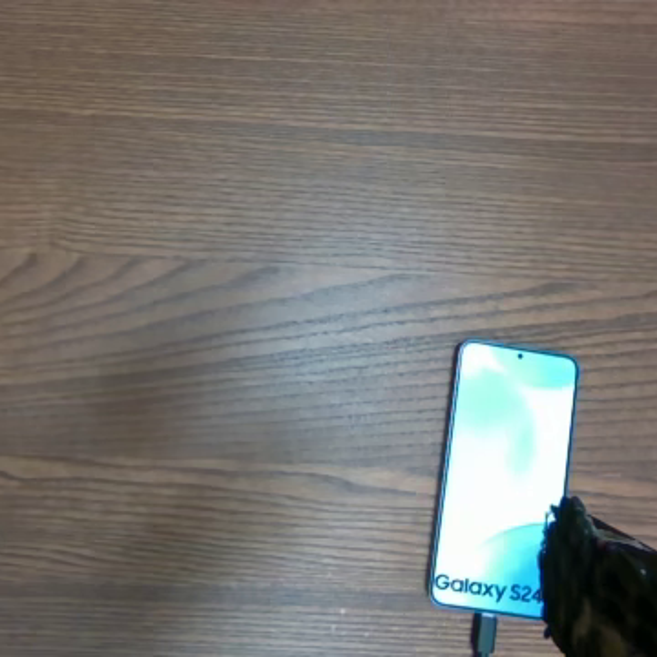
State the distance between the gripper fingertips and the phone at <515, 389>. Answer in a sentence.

From the end effector fingertips to the phone at <515, 389> it is 30.3 cm.

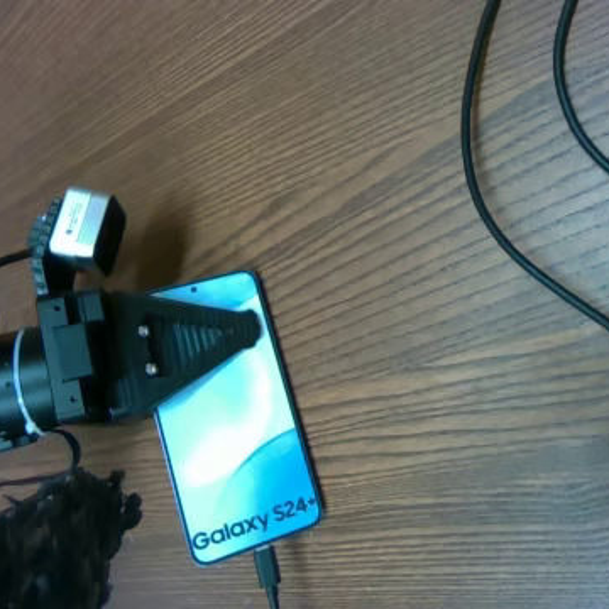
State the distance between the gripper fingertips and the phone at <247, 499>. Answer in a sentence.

From the end effector fingertips to the phone at <247, 499> it is 24.7 cm.

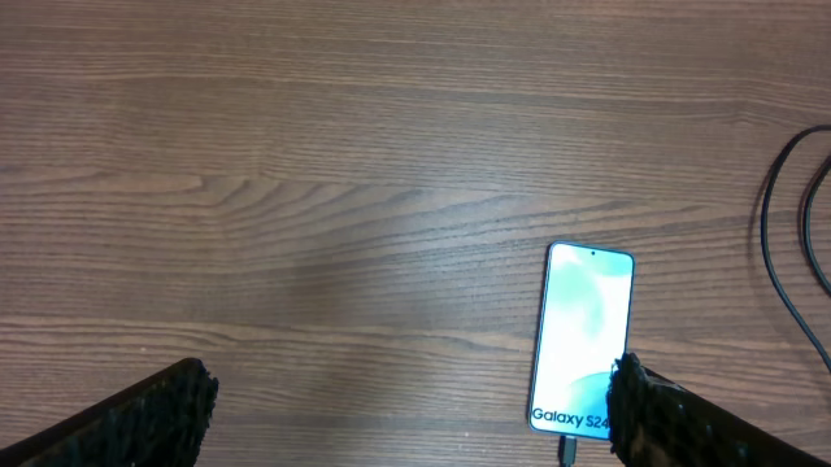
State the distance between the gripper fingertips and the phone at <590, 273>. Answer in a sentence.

From the end effector fingertips to the phone at <590, 273> it is 30.4 cm.

